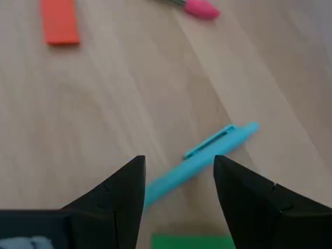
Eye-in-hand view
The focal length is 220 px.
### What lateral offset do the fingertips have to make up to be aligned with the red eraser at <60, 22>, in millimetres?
left 72

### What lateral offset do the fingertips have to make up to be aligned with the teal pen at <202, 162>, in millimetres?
right 15

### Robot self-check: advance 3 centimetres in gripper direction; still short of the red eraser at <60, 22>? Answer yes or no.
yes

